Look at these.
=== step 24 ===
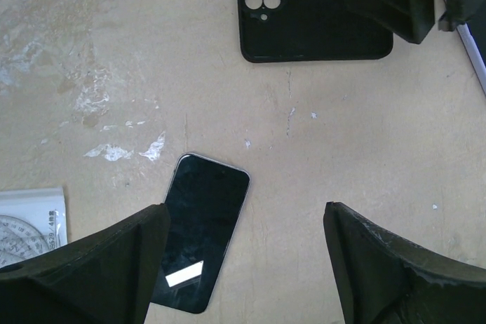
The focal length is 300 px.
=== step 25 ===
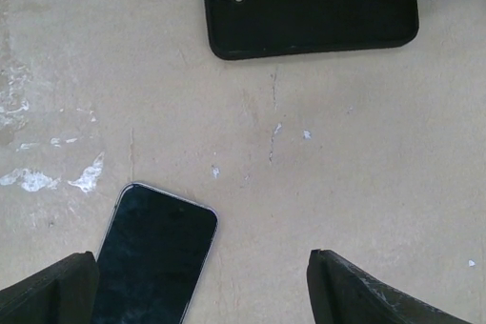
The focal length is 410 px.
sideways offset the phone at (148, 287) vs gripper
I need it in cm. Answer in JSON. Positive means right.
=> {"right_cm": -4.4}
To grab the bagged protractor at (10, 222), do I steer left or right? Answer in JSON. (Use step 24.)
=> {"result": "left"}
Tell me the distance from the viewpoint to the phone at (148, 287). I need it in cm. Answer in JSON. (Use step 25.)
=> {"result_cm": 27.9}
